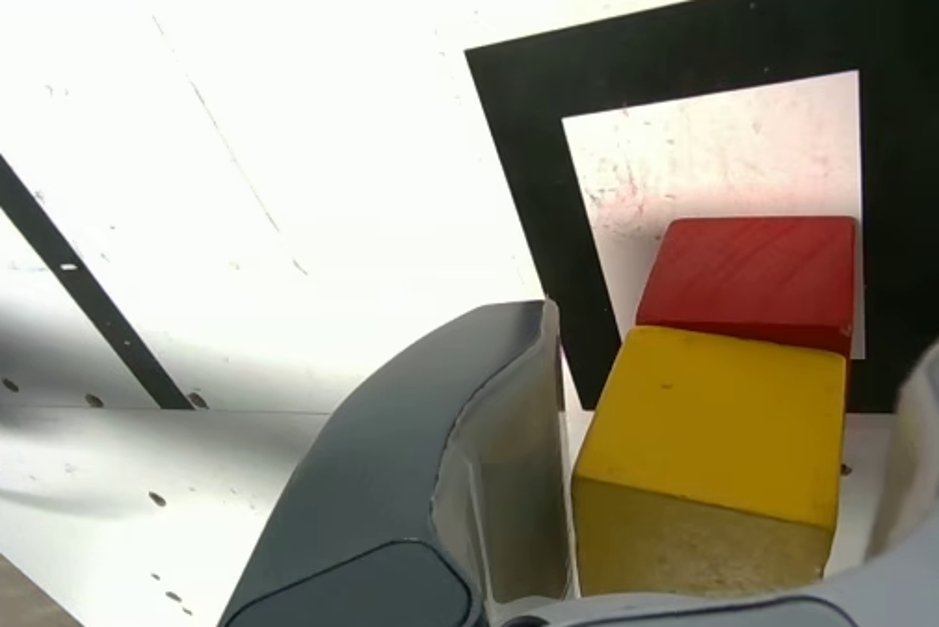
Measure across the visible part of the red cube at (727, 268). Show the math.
True span ≈ 4.1 cm
Edge pixels: (657, 257), (853, 288)
Apparent span = sqrt((853 - 657)^2 + (288 - 257)^2) = 198 px
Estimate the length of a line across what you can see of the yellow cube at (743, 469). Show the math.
True span ≈ 4.1 cm
Edge pixels: (578, 458), (838, 476)
Apparent span = sqrt((838 - 578)^2 + (476 - 458)^2) = 261 px
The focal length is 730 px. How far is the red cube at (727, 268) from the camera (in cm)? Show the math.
Depth = focal length * true span / apparent span = 730 * 4.1 / 198 = 15.1 cm
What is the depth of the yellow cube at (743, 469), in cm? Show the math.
Depth = focal length * true span / apparent span = 730 * 4.1 / 261 = 11.5 cm
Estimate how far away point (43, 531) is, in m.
0.438
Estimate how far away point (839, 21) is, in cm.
13.2
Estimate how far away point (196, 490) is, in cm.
33.8
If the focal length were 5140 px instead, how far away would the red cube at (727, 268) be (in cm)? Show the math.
Depth = focal length * true span / apparent span = 5140 * 4.1 / 198 = 106.4 cm
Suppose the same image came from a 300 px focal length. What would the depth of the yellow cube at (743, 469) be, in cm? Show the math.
Depth = focal length * true span / apparent span = 300 * 4.1 / 261 = 4.7 cm
